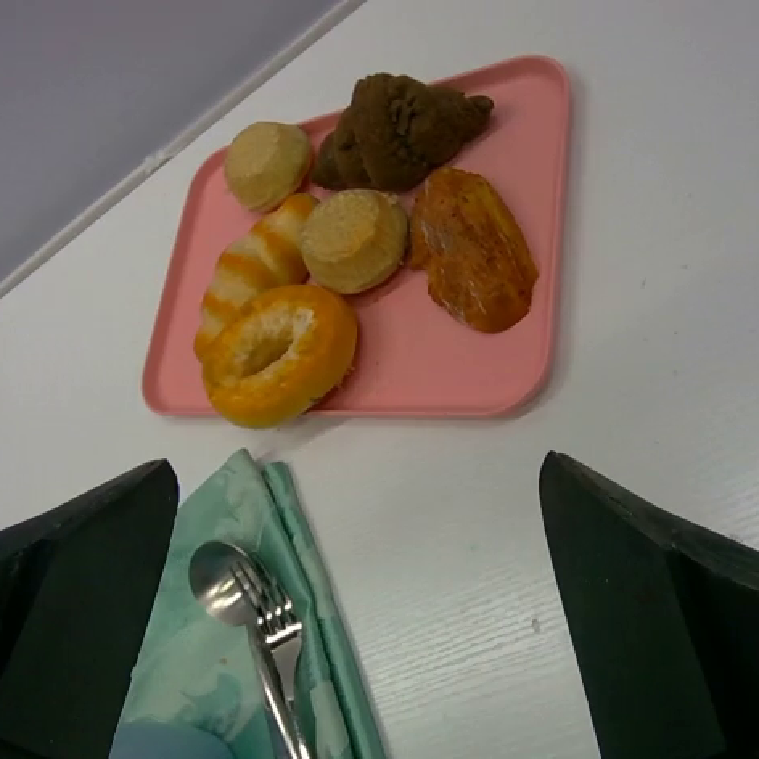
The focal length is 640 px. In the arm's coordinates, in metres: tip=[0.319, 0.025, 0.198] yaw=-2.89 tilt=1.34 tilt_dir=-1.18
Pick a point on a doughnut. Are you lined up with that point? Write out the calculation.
Doughnut: pixel (285, 352)
Going straight down, the gripper lands at: (577, 569)
Offset right in the picture ≈ -0.143 m
Offset up in the picture ≈ 0.134 m
Picture right, in the arm's axes = (cos(yaw), sin(yaw)) = (cos(-2.89), sin(-2.89)) = (-0.969, -0.249)
Picture up, in the arm's axes = (-sin(yaw), cos(yaw)) = (0.249, -0.969)
Move = offset right * picture right + offset up * picture up = -0.143 * (-0.969, -0.249) + 0.134 * (0.249, -0.969) = (0.172, -0.094) m
Target = tip + move = (0.319, 0.025) + (0.172, -0.094) = (0.491, -0.069) m
Length of the move = sqrt(0.172^2 + (-0.094)^2) = 0.196 m
Lined up (within 0.02 m)? 0.196 >= 0.02, so no
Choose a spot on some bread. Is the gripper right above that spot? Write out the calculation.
Bread: pixel (356, 232)
Going straight down, the gripper lands at: (577, 569)
Offset right in the picture ≈ -0.085 m
Offset up in the picture ≈ 0.190 m
Picture right, in the arm's axes = (cos(yaw), sin(yaw)) = (cos(-2.89), sin(-2.89)) = (-0.969, -0.249)
Picture up, in the arm's axes = (-sin(yaw), cos(yaw)) = (0.249, -0.969)
Move = offset right * picture right + offset up * picture up = -0.085 * (-0.969, -0.249) + 0.190 * (0.249, -0.969) = (0.130, -0.163) m
Target = tip + move = (0.319, 0.025) + (0.130, -0.163) = (0.449, -0.138) m
Length of the move = sqrt(0.130^2 + (-0.163)^2) = 0.208 m
Lined up (within 0.02 m)? 0.208 >= 0.02, so no
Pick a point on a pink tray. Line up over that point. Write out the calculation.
Pink tray: pixel (420, 362)
Going straight down, the gripper lands at: (577, 569)
Offset right in the picture ≈ -0.070 m
Offset up in the picture ≈ 0.119 m
Picture right, in the arm's axes = (cos(yaw), sin(yaw)) = (cos(-2.89), sin(-2.89)) = (-0.969, -0.249)
Picture up, in the arm's axes = (-sin(yaw), cos(yaw)) = (0.249, -0.969)
Move = offset right * picture right + offset up * picture up = -0.070 * (-0.969, -0.249) + 0.119 * (0.249, -0.969) = (0.097, -0.098) m
Target = tip + move = (0.319, 0.025) + (0.097, -0.098) = (0.416, -0.073) m
Length of the move = sqrt(0.097^2 + (-0.098)^2) = 0.138 m
Already lined up (within 0.02 m)? 0.138 >= 0.02, so no
